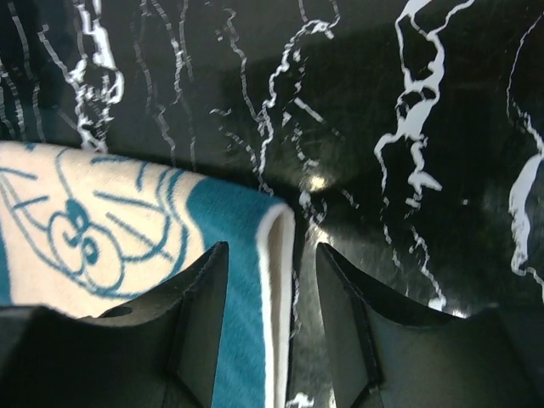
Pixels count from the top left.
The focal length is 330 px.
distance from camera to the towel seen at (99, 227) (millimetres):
243
